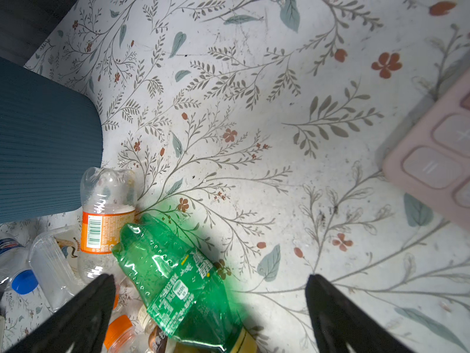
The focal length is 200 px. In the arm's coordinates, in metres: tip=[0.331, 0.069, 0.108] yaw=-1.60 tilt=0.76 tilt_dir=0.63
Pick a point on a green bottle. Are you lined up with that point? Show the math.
Green bottle: pixel (174, 277)
Going straight down, the gripper lands at: (263, 243)
Offset right in the picture: about -0.074 m
Offset up in the picture: about -0.029 m
Picture right, in the arm's axes = (cos(yaw), sin(yaw)) = (cos(-1.60), sin(-1.60)) = (-0.029, -1.000)
Picture up, in the arm's axes = (-sin(yaw), cos(yaw)) = (1.000, -0.029)
Move = offset right * picture right + offset up * picture up = -0.074 * (-0.029, -1.000) + (-0.029) * (1.000, -0.029) = (-0.027, 0.075) m
Goal = tip + move = (0.331, 0.069) + (-0.027, 0.075) = (0.304, 0.144) m
Distance to move = sqrt((-0.027)^2 + 0.075^2) = 0.080 m
Lined up (within 0.02 m)? 0.080 >= 0.02, so no
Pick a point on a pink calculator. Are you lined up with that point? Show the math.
Pink calculator: pixel (445, 163)
Going straight down, the gripper lands at: (263, 243)
Offset right in the picture: about 0.112 m
Offset up in the picture: about 0.057 m
Picture right, in the arm's axes = (cos(yaw), sin(yaw)) = (cos(-1.60), sin(-1.60)) = (-0.029, -1.000)
Picture up, in the arm's axes = (-sin(yaw), cos(yaw)) = (1.000, -0.029)
Move = offset right * picture right + offset up * picture up = 0.112 * (-0.029, -1.000) + 0.057 * (1.000, -0.029) = (0.054, -0.114) m
Goal = tip + move = (0.331, 0.069) + (0.054, -0.114) = (0.385, -0.045) m
Distance to move = sqrt(0.054^2 + (-0.114)^2) = 0.126 m
Lined up (within 0.02 m)? 0.126 >= 0.02, so no
